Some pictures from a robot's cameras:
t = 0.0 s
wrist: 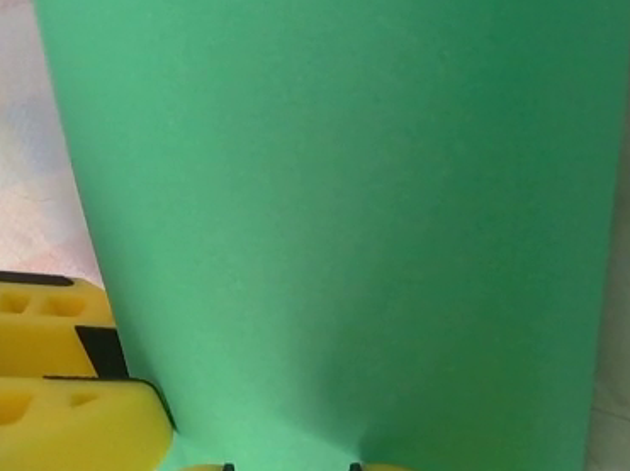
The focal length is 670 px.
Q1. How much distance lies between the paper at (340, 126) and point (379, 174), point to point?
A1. 8 mm

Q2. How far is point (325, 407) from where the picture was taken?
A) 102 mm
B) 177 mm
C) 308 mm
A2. A)

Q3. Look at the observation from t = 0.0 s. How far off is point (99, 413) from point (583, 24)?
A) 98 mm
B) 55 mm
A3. A)

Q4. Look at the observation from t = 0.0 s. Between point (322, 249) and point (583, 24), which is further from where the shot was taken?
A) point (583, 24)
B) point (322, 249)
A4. B)

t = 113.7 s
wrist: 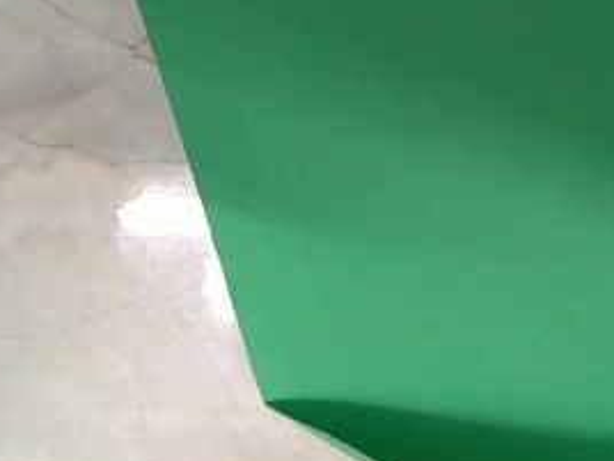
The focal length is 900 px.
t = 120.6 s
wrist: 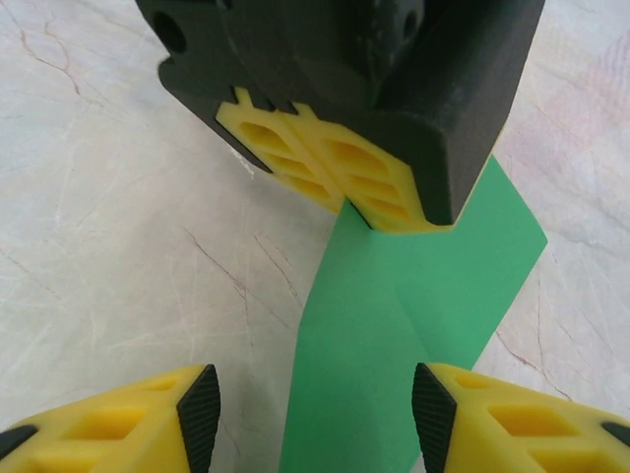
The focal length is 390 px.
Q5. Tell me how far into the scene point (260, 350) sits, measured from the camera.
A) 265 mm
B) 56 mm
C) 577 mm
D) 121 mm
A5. D)

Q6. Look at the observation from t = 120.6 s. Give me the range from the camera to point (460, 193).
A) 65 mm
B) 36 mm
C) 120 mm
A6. A)

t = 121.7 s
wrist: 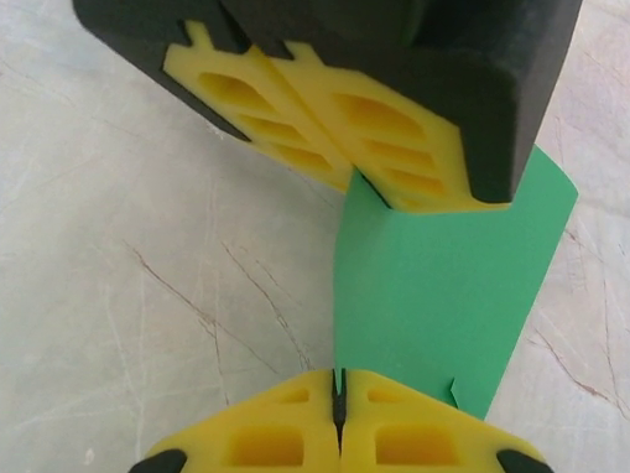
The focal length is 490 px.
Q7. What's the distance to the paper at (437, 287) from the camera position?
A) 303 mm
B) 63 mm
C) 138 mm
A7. C)

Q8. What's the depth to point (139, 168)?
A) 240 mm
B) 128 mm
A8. B)

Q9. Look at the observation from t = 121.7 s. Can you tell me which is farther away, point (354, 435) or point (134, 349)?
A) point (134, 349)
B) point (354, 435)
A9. A)

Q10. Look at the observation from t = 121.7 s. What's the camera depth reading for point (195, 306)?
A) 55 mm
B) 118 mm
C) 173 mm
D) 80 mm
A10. B)

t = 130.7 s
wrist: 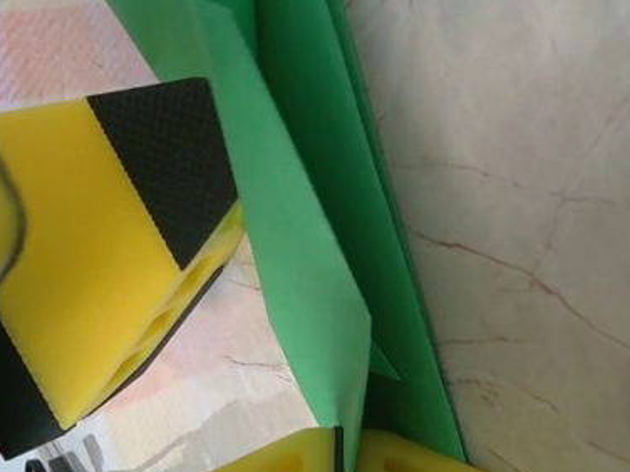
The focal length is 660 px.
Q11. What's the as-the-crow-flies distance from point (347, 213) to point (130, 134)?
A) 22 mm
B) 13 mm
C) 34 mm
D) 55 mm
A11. C)

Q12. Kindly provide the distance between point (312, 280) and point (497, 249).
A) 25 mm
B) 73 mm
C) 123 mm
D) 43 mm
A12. A)

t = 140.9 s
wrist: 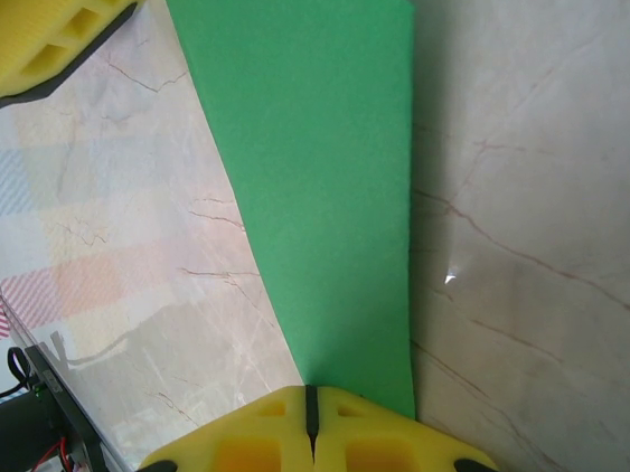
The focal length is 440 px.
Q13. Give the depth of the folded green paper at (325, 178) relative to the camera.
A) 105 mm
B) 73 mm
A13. B)

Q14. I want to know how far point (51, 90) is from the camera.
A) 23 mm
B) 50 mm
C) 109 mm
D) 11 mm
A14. C)

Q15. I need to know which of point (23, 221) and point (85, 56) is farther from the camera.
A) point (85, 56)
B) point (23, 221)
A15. B)

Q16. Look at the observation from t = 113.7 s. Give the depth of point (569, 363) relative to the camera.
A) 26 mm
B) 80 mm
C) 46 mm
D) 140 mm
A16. D)

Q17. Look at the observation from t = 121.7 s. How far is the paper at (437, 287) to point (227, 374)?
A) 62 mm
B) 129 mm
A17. A)

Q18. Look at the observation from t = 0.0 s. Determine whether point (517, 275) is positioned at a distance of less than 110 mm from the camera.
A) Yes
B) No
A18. A)

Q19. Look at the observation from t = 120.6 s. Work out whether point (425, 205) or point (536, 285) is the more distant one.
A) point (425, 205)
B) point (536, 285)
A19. B)

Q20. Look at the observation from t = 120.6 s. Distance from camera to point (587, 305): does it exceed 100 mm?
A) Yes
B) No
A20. A)

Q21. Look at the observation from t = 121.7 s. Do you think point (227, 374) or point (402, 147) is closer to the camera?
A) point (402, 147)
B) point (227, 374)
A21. A)

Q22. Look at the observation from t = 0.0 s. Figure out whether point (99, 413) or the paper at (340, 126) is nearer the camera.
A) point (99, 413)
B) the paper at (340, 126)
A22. B)

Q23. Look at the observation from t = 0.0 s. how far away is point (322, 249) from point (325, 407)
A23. 27 mm

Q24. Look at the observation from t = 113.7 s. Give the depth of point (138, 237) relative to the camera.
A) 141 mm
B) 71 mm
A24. A)

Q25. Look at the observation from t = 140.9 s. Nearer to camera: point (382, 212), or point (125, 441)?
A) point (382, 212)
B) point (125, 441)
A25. A)

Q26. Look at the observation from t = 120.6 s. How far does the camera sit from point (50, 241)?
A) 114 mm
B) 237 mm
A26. A)

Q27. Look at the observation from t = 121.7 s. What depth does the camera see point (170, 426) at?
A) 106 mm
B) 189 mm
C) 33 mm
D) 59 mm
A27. A)

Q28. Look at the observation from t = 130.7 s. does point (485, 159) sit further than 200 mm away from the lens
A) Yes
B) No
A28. B)

